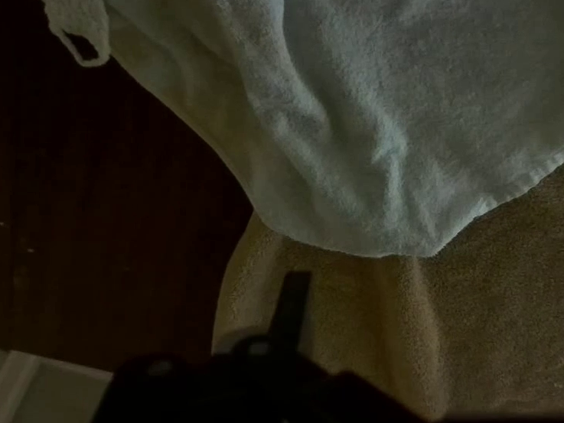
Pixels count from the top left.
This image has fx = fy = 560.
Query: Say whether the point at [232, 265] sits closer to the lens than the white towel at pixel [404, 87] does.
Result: no
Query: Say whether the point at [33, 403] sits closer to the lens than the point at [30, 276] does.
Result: no
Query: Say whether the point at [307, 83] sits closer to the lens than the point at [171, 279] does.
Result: yes
